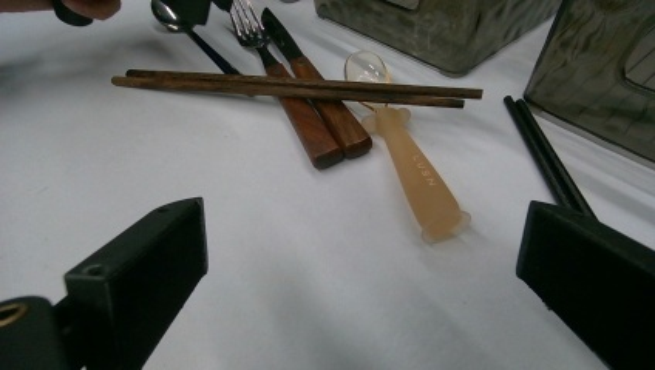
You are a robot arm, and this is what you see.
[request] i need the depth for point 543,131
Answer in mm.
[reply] 173 mm.
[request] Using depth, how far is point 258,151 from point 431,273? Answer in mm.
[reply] 113 mm.
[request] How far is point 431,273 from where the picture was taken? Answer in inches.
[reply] 5.3 in.
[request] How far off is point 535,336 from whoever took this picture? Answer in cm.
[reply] 11.6 cm.
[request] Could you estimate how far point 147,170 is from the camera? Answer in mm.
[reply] 193 mm.
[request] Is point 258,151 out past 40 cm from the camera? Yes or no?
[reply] No.
